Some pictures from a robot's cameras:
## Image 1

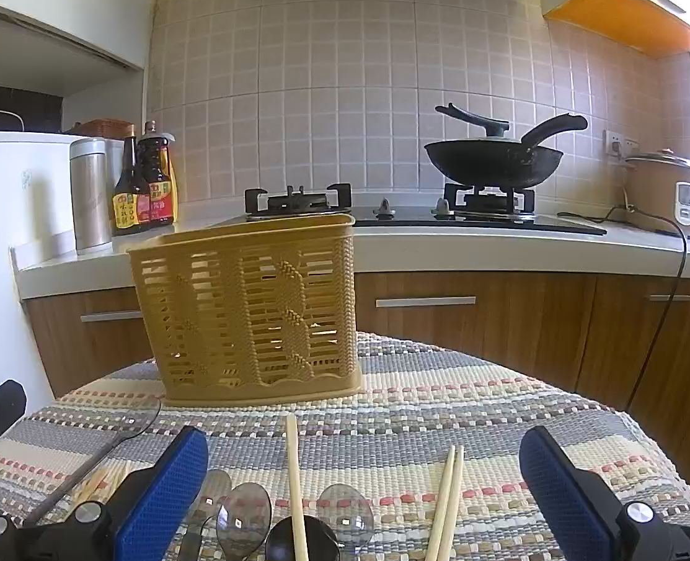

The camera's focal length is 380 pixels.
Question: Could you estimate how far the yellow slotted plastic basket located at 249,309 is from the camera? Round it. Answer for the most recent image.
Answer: ~25 cm

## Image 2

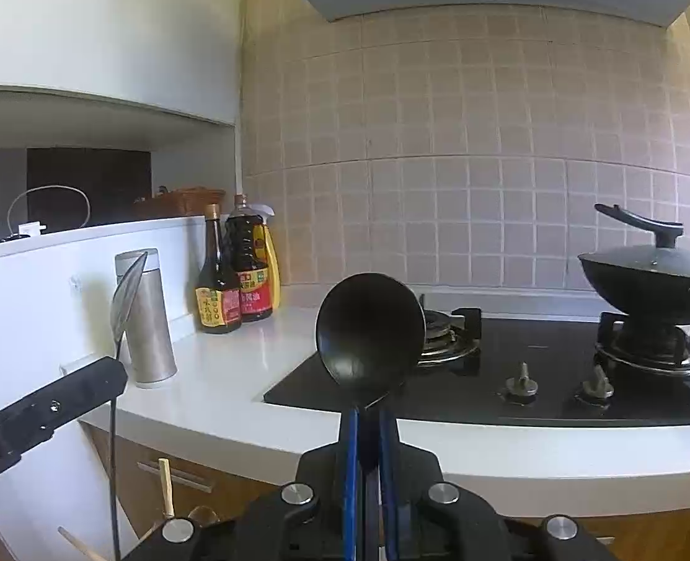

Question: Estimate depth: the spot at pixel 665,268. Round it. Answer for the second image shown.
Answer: ~38 cm

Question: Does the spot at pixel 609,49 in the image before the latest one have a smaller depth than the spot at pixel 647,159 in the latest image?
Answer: No

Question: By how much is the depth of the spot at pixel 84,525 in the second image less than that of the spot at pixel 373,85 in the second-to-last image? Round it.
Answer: 51 cm

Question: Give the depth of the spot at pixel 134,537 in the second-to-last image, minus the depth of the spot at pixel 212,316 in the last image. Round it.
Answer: -70 cm

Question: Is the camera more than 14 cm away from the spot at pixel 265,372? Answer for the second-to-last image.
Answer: Yes

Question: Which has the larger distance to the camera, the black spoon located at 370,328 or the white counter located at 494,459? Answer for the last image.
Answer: The white counter

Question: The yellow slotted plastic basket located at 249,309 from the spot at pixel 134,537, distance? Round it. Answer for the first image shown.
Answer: ~20 cm

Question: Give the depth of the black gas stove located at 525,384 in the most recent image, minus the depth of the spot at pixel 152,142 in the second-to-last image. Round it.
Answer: -47 cm

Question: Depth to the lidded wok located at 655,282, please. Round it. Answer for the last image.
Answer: ~38 cm

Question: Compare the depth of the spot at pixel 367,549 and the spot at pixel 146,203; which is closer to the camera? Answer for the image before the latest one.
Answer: The spot at pixel 367,549

